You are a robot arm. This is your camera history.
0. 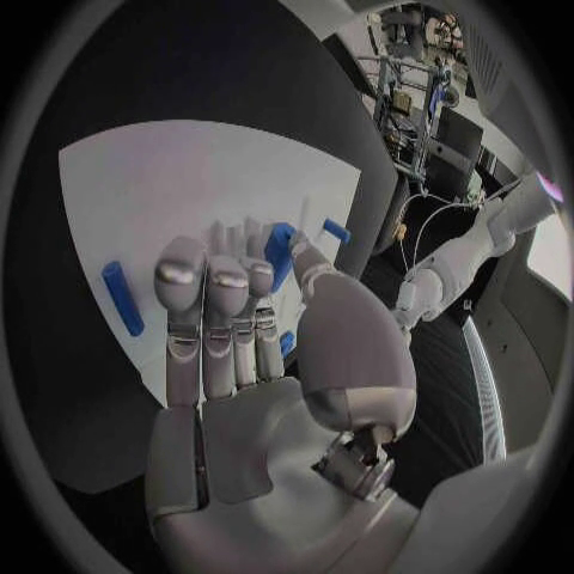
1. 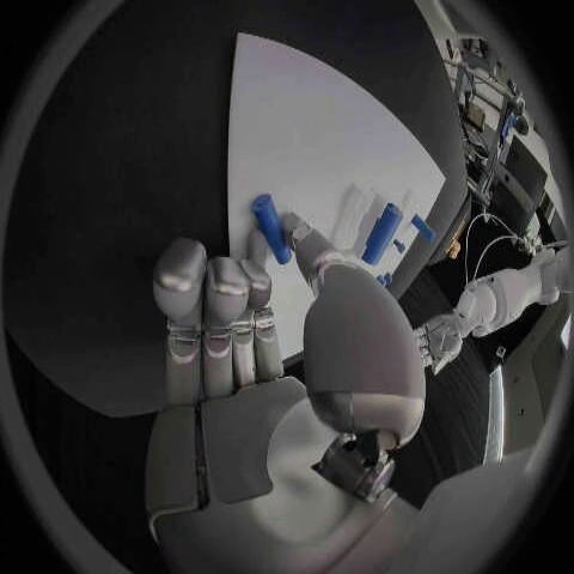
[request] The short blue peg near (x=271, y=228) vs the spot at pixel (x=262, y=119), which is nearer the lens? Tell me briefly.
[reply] That would be the spot at pixel (x=262, y=119).
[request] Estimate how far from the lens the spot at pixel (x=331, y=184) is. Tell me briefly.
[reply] About 4.9 in.
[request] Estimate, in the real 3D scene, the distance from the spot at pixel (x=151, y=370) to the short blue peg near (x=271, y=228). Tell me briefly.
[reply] Best guess: 9.0 in.
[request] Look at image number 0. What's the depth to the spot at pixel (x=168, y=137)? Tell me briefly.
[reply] The depth is 3.0 in.
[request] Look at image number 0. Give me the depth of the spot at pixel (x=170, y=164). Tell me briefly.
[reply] About 3.3 in from the camera.
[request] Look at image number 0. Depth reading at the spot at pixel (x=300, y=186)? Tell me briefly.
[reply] 7.3 in from the camera.
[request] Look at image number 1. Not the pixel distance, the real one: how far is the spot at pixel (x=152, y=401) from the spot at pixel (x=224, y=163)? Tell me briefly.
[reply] Roughly 14.1 in.
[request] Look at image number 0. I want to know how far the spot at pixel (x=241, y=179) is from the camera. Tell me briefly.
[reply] The spot at pixel (x=241, y=179) sits about 5.1 in away.
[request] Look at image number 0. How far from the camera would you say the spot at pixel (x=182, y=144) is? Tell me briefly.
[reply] I'd estimate 3.3 in.
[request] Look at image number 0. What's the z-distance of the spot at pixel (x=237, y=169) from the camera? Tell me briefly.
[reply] Estimated at 4.9 in.
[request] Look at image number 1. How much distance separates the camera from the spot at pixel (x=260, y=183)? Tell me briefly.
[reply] 4.0 in, roughly.
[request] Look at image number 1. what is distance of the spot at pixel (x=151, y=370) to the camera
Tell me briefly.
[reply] Approximately 6.7 in.
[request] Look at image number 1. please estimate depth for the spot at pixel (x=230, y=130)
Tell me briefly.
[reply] 2.8 in.
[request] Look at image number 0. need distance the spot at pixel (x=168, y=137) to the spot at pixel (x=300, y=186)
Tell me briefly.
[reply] Around 5.9 in.
